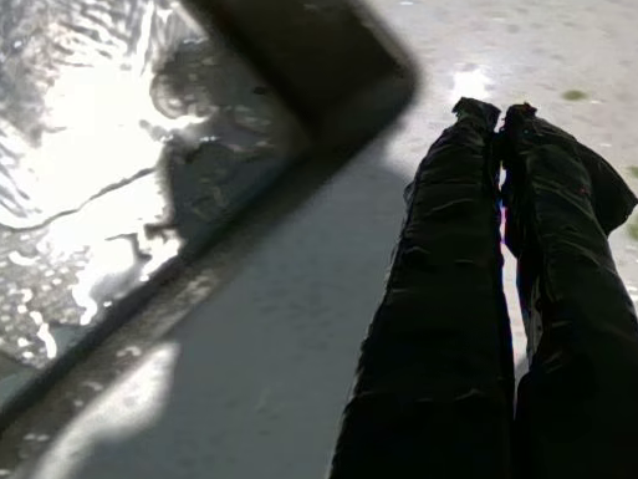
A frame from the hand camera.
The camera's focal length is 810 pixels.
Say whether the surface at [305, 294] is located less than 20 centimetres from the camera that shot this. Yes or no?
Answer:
no
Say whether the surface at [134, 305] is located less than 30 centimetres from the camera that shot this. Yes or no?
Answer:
no
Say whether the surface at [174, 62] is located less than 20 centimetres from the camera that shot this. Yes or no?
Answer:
no
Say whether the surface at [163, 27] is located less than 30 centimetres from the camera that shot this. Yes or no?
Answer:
no
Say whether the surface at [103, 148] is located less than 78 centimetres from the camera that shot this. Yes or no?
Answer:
yes
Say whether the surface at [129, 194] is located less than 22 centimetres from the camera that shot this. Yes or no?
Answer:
no
